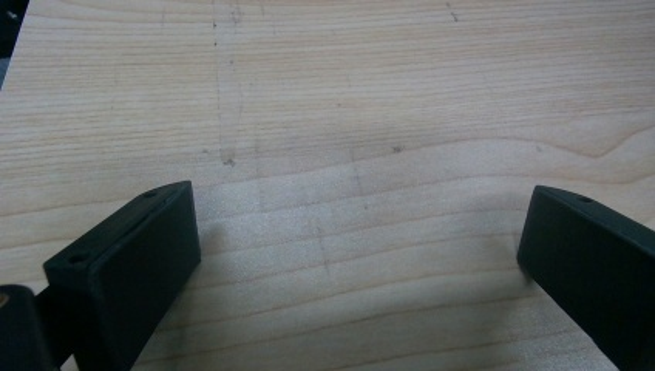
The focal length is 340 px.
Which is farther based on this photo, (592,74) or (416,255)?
(592,74)

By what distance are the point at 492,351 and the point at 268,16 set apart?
144 millimetres

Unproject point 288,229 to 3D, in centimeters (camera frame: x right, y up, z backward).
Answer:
(-1.2, -1.3, -10.2)

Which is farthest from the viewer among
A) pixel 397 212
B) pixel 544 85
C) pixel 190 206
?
pixel 544 85

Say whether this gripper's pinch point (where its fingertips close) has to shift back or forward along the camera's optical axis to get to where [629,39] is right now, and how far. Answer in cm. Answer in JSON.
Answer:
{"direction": "forward", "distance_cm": 2.3}

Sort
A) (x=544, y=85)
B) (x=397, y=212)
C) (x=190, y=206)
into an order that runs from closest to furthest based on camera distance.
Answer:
(x=190, y=206)
(x=397, y=212)
(x=544, y=85)

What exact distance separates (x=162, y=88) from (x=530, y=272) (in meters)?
0.137

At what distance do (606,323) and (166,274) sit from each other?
0.299ft

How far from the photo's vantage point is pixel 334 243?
101 millimetres

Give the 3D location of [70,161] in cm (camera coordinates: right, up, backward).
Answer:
(-8.7, 0.8, -11.2)

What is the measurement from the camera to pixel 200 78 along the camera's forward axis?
0.417ft

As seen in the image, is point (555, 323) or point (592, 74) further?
point (592, 74)

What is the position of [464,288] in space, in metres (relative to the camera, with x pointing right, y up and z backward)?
(0.039, -0.029, -0.095)

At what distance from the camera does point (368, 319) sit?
0.302 feet

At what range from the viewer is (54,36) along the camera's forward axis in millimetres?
136

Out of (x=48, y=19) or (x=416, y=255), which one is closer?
(x=416, y=255)

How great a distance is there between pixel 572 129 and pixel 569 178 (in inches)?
0.81

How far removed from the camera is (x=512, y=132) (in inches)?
4.63

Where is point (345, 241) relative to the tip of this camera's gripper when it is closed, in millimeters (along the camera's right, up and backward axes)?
(-4, -9, 13)

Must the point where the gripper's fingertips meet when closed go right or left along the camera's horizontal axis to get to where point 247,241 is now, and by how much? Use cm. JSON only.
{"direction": "left", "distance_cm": 3.4}

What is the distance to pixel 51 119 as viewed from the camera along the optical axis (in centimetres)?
11.9

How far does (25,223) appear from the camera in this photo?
10.3 cm

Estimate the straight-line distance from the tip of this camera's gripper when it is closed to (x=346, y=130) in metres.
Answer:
0.027

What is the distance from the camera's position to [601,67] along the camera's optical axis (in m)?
0.130

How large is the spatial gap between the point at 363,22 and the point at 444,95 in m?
0.047

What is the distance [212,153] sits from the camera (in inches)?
4.46

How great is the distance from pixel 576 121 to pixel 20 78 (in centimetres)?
20.7
